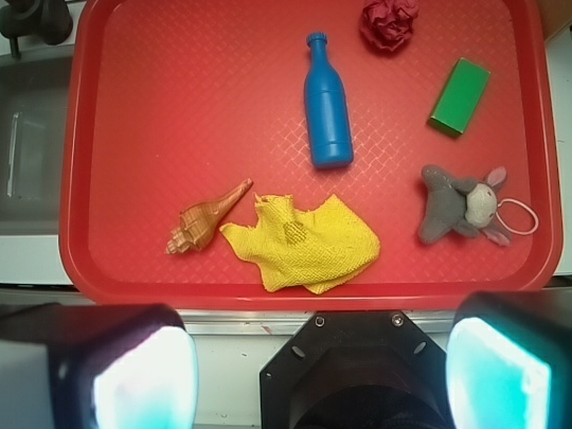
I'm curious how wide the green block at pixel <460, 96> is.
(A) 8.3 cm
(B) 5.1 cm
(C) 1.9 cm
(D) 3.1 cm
D

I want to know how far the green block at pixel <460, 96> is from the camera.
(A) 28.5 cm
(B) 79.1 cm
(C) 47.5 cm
A

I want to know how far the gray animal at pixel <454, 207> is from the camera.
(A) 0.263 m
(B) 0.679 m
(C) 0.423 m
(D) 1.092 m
A

